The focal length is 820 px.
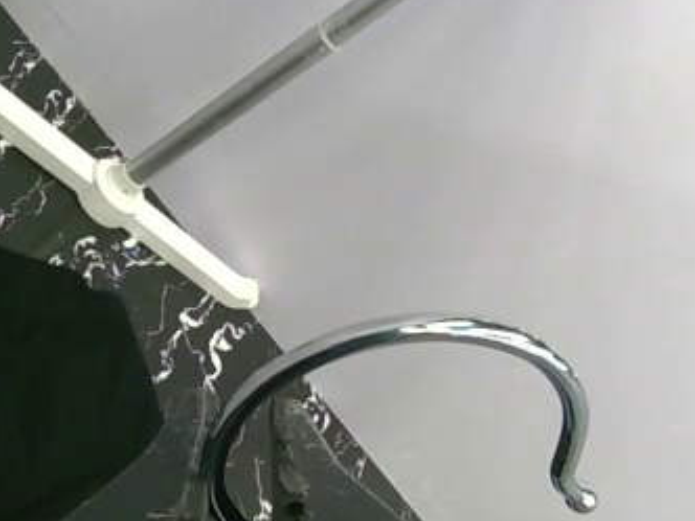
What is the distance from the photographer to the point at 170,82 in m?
0.76

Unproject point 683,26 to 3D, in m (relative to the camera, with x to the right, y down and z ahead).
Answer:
(0.256, -0.179, 0.667)

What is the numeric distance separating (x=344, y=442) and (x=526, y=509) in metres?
0.22

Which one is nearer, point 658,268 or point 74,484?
point 74,484

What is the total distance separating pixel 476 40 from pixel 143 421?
1.345 ft

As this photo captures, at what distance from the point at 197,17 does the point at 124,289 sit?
250 millimetres

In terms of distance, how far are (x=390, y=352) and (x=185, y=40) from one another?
367 millimetres

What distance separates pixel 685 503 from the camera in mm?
863

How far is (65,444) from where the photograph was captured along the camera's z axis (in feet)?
1.75

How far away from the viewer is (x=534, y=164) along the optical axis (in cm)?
73.6

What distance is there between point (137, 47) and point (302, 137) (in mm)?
174

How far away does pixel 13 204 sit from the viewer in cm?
63.2

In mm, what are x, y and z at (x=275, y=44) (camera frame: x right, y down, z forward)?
(-65, -189, 728)

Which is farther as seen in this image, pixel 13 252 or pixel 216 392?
pixel 216 392

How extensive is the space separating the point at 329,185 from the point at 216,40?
0.17m

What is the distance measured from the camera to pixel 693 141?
703mm

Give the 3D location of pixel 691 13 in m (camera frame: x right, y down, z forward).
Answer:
(0.260, -0.187, 0.662)

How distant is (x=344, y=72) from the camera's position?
28.73 inches

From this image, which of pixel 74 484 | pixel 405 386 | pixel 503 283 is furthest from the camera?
pixel 405 386

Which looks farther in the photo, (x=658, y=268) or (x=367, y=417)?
(x=367, y=417)

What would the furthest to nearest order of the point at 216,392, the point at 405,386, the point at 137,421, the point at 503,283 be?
the point at 405,386 → the point at 503,283 → the point at 216,392 → the point at 137,421

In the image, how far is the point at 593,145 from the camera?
2.362 feet

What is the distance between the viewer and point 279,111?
2.483 feet
